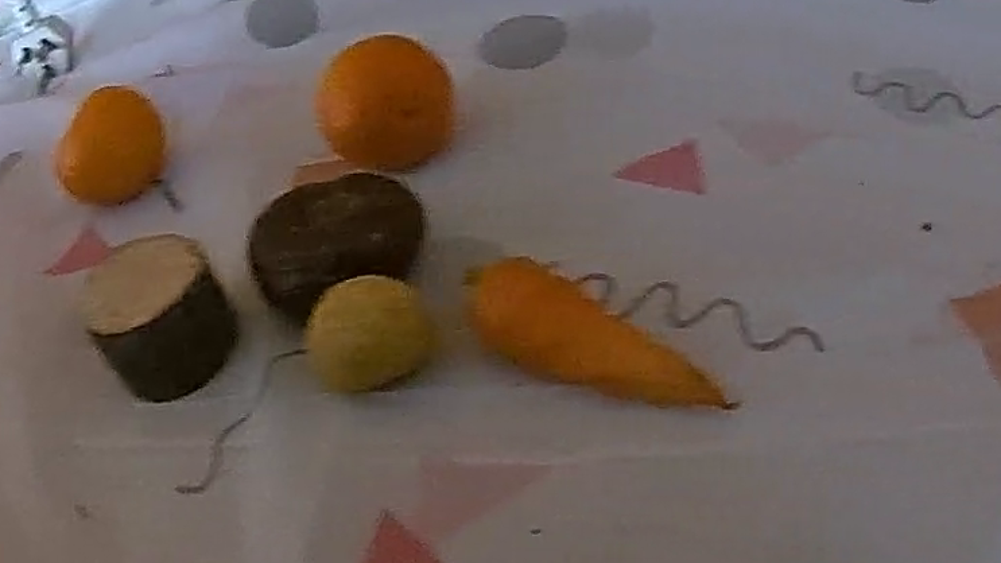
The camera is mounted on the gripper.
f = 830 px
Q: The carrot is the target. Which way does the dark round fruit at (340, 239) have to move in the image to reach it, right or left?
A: right
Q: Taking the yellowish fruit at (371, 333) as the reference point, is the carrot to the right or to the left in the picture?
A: right
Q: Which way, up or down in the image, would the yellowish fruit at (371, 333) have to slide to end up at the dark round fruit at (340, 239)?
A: up
